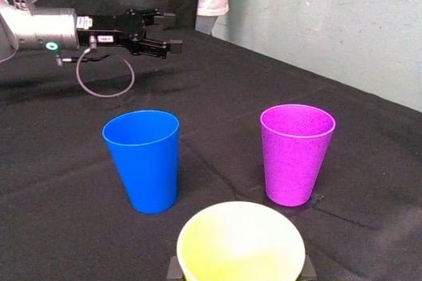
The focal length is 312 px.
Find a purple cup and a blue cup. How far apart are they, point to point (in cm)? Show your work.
Purple cup: pixel (296, 155), depth ≈ 25.6 cm
Blue cup: pixel (147, 162), depth ≈ 25.1 cm
Offset in the image plane ≈ 12.2 cm
Depth offset = 25.6 - 25.1 = 0.5 cm
Total distance = sqrt(offset in the image plane^2 + depth offset^2) = sqrt(12.2^2 + 0.5^2) = 12.2 cm
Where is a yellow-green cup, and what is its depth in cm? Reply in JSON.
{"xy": [241, 253], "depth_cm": 18.7}
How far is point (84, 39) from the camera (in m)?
0.446
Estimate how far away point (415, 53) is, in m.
0.683
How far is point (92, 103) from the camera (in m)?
0.505
